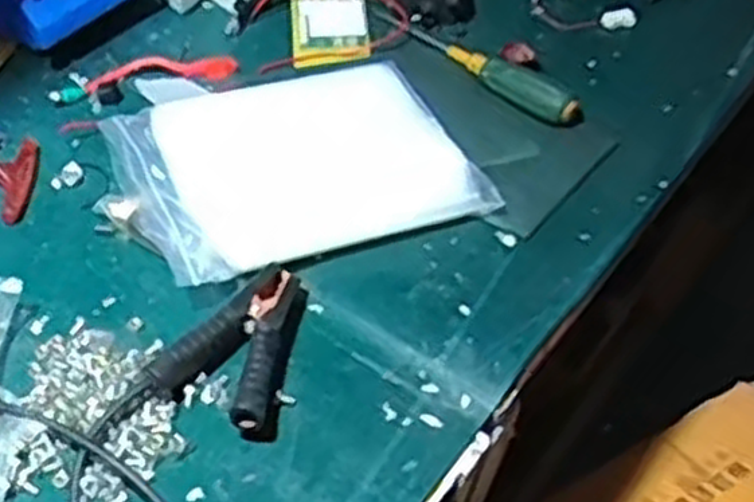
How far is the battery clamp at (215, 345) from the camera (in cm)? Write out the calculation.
Endpoints: (288, 271), (245, 436)
Real size ≈ 12.0 cm
Size in pixels = √((288 - 245)² + (436 - 271)²) = 171 px
Focal length ≈ 1000 px
Depth = focal length × real size / size in pixels = 1000 × 12.0 / 171 = 70.2 cm
